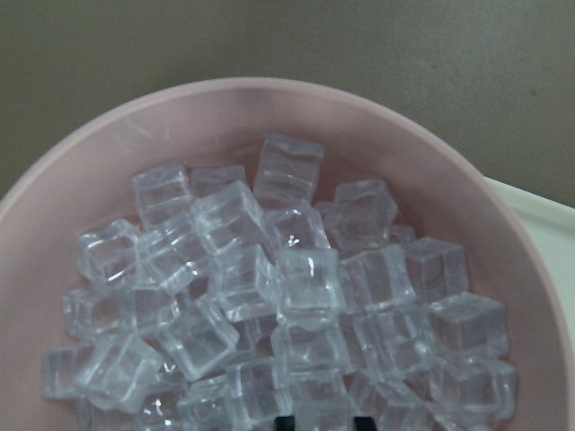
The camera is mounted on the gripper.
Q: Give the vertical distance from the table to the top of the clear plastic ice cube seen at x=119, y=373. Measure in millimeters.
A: 80
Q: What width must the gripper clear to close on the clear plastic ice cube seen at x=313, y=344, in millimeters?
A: 29
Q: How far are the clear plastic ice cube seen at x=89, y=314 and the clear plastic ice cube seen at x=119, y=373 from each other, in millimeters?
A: 30
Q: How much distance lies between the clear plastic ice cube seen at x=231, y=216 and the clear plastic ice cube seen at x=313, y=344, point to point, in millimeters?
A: 59
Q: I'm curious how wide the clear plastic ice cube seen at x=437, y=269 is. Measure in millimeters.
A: 23
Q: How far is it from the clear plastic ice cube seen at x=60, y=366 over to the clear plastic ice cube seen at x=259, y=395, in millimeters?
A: 81
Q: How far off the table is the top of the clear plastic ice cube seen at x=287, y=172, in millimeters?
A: 69
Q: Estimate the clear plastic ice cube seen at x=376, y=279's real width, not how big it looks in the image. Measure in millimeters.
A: 25
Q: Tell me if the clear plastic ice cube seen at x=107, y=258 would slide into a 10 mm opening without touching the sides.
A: No
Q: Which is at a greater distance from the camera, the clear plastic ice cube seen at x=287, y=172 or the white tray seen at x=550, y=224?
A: white tray
